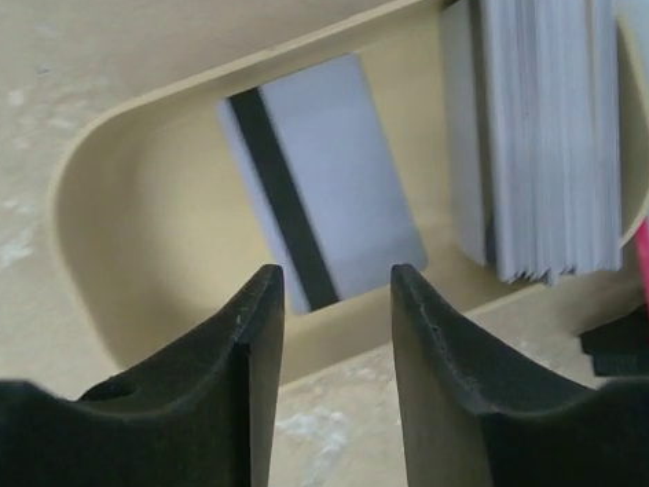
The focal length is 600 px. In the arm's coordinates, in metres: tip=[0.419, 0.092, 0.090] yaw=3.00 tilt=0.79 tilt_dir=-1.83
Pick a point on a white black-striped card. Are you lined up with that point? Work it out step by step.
White black-striped card: at (300, 123)
Going straight down, the gripper lands at: (314, 232)
Offset right in the image ≈ -0.005 m
Offset up in the image ≈ 0.041 m
Image right, in the arm's axes = (cos(yaw), sin(yaw)) = (cos(3.00), sin(3.00)) = (-0.990, 0.141)
Image up, in the arm's axes = (-sin(yaw), cos(yaw)) = (-0.141, -0.990)
Move = offset right · image right + offset up · image up = -0.005 · (-0.990, 0.141) + 0.041 · (-0.141, -0.990) = (-0.001, -0.041) m
New position = tip + move = (0.419, 0.092) + (-0.001, -0.041) = (0.418, 0.051) m
Distance to move = √((-0.001)² + (-0.041)²) = 0.041 m
Lined up (within 0.02 m)? 0.041 ≥ 0.02, so no
